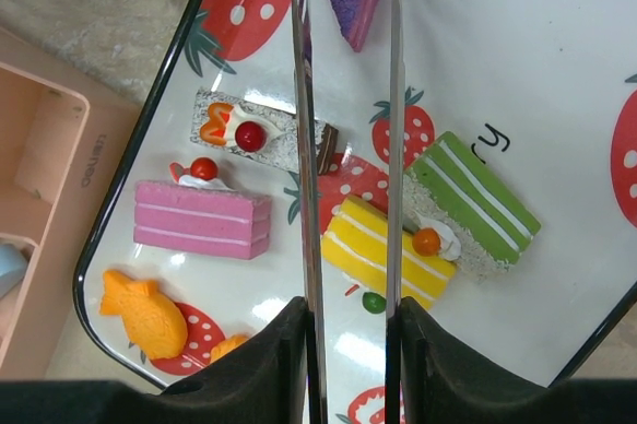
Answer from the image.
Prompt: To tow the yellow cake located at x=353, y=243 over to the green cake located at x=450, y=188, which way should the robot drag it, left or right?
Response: right

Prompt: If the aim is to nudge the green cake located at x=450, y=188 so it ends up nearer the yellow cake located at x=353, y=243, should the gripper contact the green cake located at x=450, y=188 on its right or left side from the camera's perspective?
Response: right

